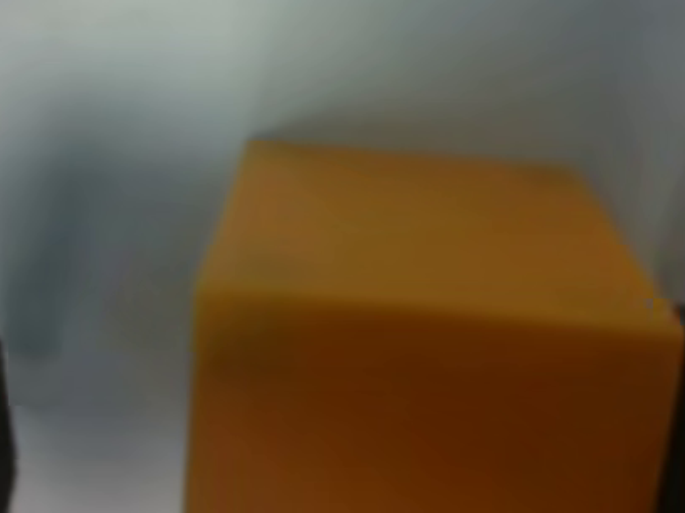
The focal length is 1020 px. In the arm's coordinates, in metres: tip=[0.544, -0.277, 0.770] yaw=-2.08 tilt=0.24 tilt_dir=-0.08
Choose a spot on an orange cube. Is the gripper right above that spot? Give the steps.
Orange cube: pixel (427, 314)
Where the gripper would land: (301, 366)
Gap right in the picture ≈ 0.012 m
Gap up in the picture ≈ 0.018 m
Picture right, in the arm's axes = (cos(yaw), sin(yaw)) = (cos(-2.08), sin(-2.08)) = (-0.487, -0.873)
Picture up, in the arm's axes = (-sin(yaw), cos(yaw)) = (0.873, -0.487)
Move = gap right · picture right + gap up · picture up = 0.012 · (-0.487, -0.873) + 0.018 · (0.873, -0.487) = (0.010, -0.019) m
Goal = tip + move = (0.544, -0.277) + (0.010, -0.019) = (0.554, -0.296) m
Length of the move = √(0.010² + (-0.019)²) = 0.021 m
Lined up (within 0.02 m)? 0.021 ≥ 0.02, so no
